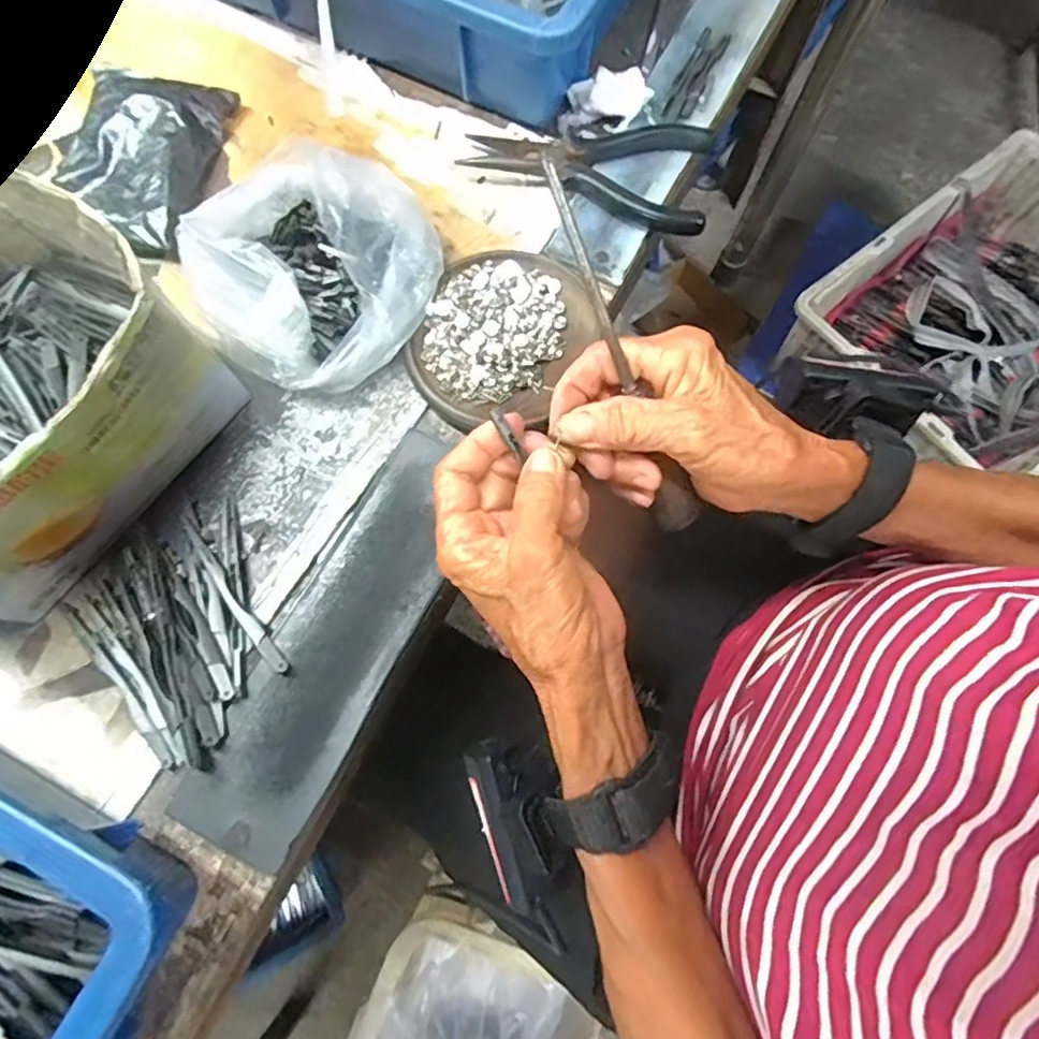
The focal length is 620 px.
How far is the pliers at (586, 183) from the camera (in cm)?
39.0
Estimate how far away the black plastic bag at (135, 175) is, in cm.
38.6
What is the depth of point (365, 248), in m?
0.314
